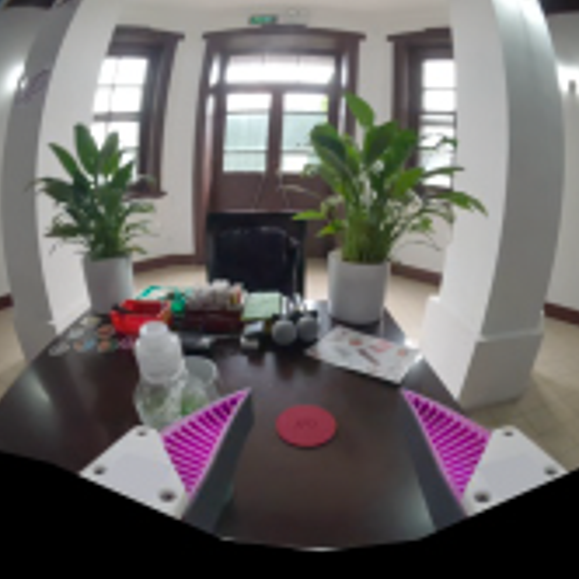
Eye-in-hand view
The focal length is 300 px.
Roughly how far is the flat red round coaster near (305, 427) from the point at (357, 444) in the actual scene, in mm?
82
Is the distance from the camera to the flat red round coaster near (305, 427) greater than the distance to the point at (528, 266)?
Nope.
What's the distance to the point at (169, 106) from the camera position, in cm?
289
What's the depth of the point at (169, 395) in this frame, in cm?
22
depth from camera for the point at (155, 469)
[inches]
3
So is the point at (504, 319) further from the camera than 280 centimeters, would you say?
Nope.
